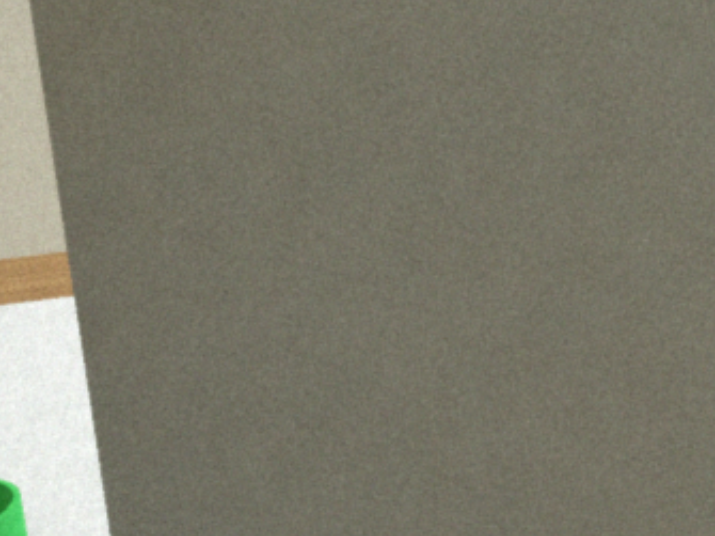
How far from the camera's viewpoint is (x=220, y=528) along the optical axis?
0.409 metres

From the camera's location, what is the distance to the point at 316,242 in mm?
372

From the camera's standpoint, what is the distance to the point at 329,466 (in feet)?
1.277

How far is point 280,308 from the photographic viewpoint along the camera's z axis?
0.382 meters

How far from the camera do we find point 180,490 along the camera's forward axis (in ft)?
1.351

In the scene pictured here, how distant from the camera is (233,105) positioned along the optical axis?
0.372 m

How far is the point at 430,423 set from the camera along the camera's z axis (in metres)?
0.373
